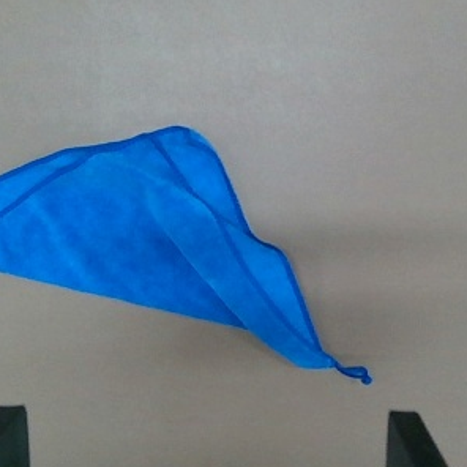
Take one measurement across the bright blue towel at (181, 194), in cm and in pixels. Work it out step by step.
True span: about 16.2 cm
Opposite edges: (147, 304), (200, 134)
Span in pixels = sqrt((200 - 147)^2 + (304 - 134)^2) = 178 px
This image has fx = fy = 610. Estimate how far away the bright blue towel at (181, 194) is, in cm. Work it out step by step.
Depth = focal length * true span / span in pixels = 610 * 16.2 / 178 = 55.5 cm
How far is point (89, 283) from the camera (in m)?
0.55
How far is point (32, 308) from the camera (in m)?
0.56
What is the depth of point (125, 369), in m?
0.57
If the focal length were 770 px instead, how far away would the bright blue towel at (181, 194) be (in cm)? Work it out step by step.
Depth = focal length * true span / span in pixels = 770 * 16.2 / 178 = 70.1 cm
